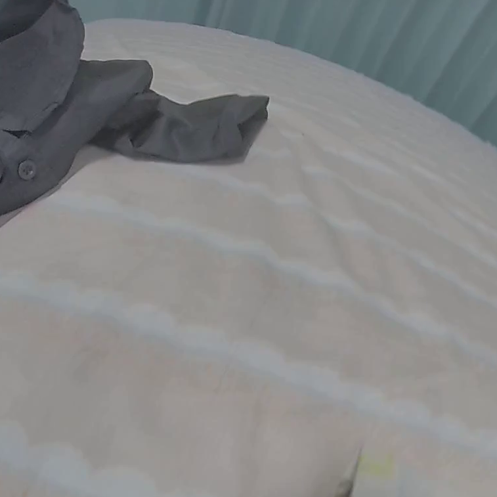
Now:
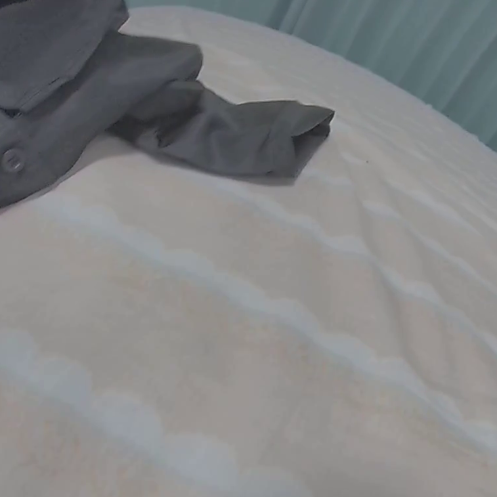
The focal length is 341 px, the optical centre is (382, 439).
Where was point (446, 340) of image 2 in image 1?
[379, 258]
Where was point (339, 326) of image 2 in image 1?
[291, 254]
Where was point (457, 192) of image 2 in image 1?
[388, 149]
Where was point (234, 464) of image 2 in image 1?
[227, 339]
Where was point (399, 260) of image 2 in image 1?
[336, 206]
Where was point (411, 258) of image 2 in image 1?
[346, 204]
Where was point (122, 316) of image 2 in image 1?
[135, 262]
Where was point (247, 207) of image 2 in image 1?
[211, 183]
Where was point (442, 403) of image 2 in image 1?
[378, 299]
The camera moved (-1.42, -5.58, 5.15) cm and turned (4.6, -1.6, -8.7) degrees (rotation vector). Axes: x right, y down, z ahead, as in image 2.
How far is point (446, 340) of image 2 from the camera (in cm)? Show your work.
Match in image 1: (379, 258)
Lens distortion: too large to triangulate
Depth by eye ≈ 19.6 cm
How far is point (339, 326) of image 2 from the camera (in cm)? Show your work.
Match in image 1: (291, 254)
Lens distortion: too large to triangulate
Depth by eye ≈ 15.9 cm
